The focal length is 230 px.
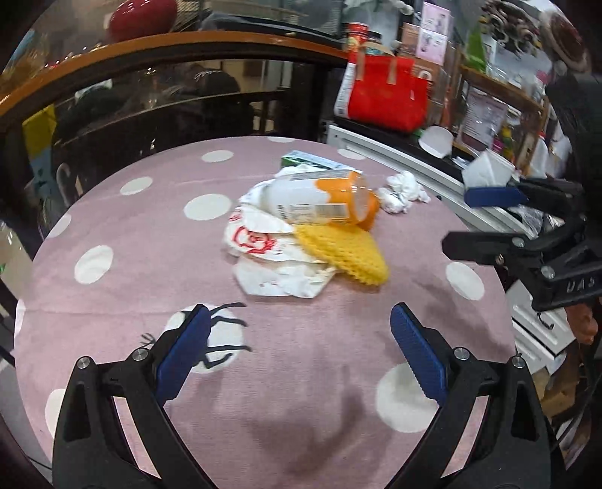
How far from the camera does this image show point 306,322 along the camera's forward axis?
0.199 m

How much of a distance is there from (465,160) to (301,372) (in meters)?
0.722

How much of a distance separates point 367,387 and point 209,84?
1662 millimetres

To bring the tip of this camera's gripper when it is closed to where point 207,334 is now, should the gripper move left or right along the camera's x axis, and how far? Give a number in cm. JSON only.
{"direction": "left", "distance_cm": 4.7}

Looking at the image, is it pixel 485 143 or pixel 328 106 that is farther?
pixel 328 106

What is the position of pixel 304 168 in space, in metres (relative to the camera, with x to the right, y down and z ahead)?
(0.004, -0.112, 0.335)

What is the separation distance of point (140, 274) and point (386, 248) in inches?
11.86

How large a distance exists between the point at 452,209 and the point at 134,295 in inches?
28.76

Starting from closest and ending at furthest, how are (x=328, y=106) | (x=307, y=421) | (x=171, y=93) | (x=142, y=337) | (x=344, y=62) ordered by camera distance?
1. (x=307, y=421)
2. (x=142, y=337)
3. (x=344, y=62)
4. (x=171, y=93)
5. (x=328, y=106)

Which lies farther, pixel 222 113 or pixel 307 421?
pixel 222 113

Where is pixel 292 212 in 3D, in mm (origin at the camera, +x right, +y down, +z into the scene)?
(-10, -33, 249)

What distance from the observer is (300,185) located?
0.239m

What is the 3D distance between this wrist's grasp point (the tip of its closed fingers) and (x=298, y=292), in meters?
0.072

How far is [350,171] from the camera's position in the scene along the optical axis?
22.7 centimetres

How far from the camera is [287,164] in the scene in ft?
1.182

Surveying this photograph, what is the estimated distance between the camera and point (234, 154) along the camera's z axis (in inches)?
18.32

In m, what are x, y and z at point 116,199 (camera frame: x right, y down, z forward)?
(-0.328, -0.077, 0.308)

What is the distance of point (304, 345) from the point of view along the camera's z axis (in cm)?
18.3

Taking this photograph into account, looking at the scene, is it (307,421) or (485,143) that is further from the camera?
(485,143)

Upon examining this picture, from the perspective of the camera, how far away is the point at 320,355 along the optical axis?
6.94 inches

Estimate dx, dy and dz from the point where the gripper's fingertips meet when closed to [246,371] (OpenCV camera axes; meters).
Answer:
(-0.044, 0.066, 0.028)

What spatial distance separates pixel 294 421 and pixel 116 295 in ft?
0.699

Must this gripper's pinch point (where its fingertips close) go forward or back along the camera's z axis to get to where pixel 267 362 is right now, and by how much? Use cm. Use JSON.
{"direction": "forward", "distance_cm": 3.7}

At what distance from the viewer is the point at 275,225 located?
248 millimetres

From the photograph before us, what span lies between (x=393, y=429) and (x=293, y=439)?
0.257 feet

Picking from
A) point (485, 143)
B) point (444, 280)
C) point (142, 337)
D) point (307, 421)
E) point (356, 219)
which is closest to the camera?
point (307, 421)

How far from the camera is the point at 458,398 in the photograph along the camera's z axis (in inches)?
1.78
